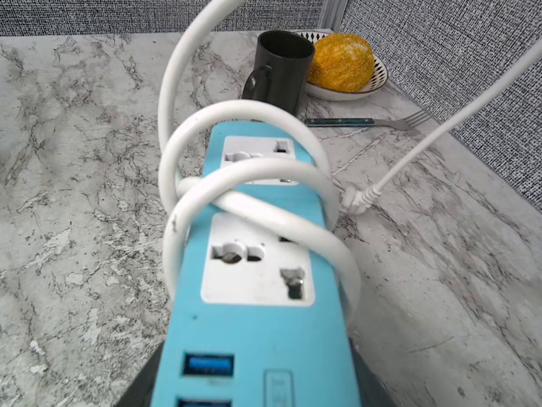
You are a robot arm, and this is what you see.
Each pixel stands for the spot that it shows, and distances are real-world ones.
How much distance lies between point (x=20, y=138) and point (x=158, y=71), point to point? A rough figure will do. Don't use digits. Twenty-three centimetres.
I want to know how far point (x=50, y=148) is from the camera. A rough figure will do. Don't use digits. Thirty-five centimetres.
depth of point (x=480, y=302)
A rough figure will do. Don't use digits. Thirty-three centimetres.
camera to point (x=158, y=71) distance pls
A rough figure will do. Don't use digits. Fifty centimetres.
